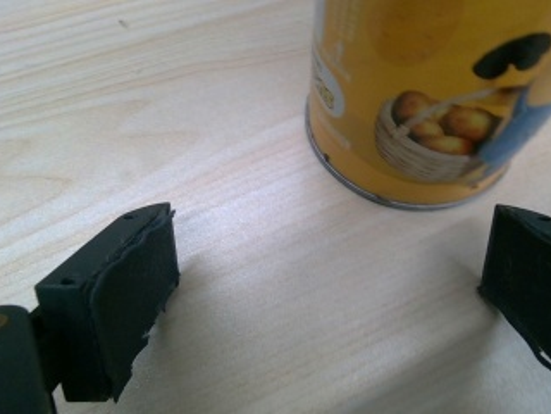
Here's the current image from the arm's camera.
What is the depth value of the spot at (445, 35) (metres)?
Answer: 0.060 m.
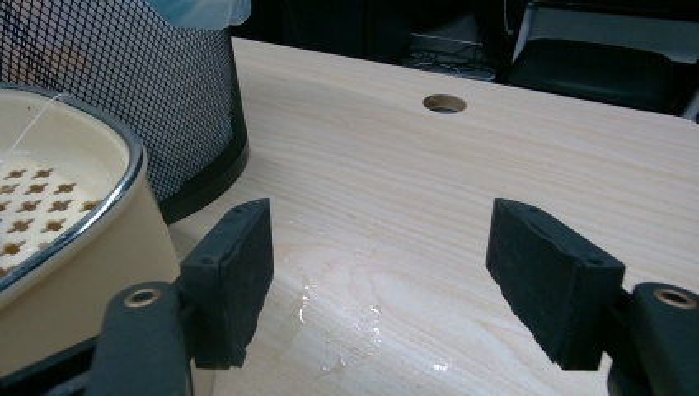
What is the depth value of the spot at (422, 268) (metres)?
Answer: 0.238 m.
